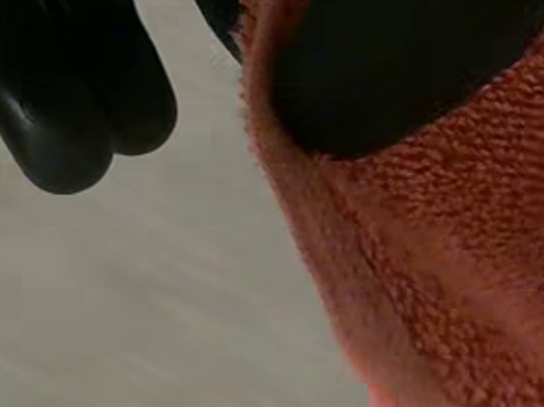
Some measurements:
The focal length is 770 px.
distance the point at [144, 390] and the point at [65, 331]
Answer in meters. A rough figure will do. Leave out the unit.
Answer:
0.07
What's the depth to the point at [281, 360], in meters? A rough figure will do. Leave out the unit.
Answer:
0.59
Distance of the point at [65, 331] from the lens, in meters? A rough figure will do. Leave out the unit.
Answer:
0.56
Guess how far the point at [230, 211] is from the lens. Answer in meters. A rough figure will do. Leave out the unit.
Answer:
0.58
